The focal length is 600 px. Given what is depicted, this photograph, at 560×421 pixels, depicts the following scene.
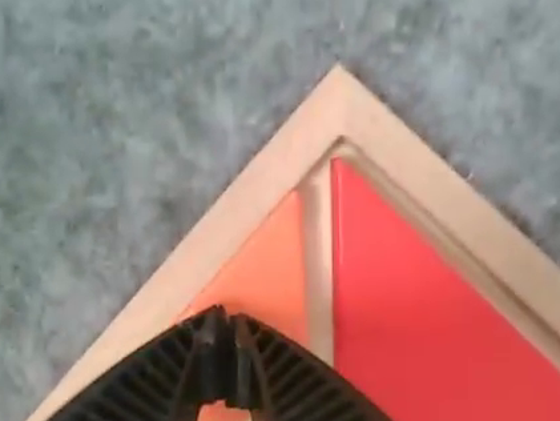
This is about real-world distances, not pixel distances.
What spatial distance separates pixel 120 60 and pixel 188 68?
1.4 centimetres

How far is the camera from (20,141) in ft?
0.410

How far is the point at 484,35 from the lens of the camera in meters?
0.127

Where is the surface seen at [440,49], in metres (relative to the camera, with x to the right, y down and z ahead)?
(0.033, -0.033, 0.127)

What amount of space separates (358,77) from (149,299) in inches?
2.49

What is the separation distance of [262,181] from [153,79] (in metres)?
0.031

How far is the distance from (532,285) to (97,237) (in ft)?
0.303

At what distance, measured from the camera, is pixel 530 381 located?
0.130m

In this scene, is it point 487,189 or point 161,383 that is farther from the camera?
point 487,189

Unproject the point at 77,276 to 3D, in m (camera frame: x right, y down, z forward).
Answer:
(-0.044, 0.014, 0.130)

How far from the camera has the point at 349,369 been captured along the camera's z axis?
127 mm

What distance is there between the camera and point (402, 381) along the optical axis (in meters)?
0.127

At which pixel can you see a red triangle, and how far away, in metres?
[432, 336], 0.126 metres

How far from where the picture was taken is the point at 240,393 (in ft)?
0.362

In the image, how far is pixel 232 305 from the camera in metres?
0.128

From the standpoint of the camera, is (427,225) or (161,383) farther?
(427,225)

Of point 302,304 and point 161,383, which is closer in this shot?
point 161,383

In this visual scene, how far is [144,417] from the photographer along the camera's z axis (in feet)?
0.305
